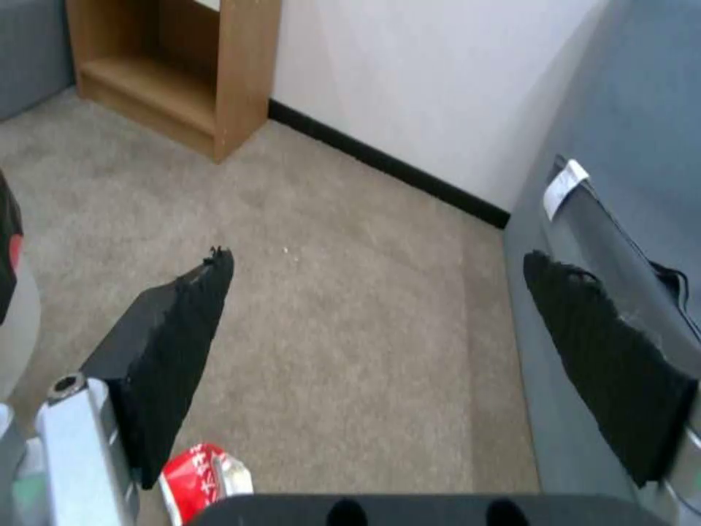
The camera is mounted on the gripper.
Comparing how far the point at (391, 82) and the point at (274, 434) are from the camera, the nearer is the point at (274, 434).
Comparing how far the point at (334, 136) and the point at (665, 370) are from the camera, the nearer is the point at (665, 370).
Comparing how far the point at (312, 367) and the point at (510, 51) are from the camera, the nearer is the point at (312, 367).
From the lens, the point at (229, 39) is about 83.5 centimeters away.
